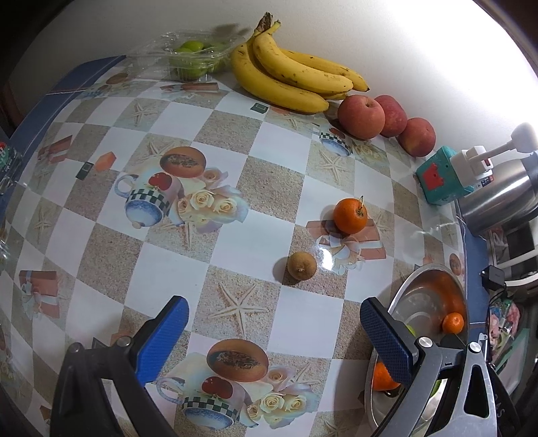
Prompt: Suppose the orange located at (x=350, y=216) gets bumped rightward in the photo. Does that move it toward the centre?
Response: no

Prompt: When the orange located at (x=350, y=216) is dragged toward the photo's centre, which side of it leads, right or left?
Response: left

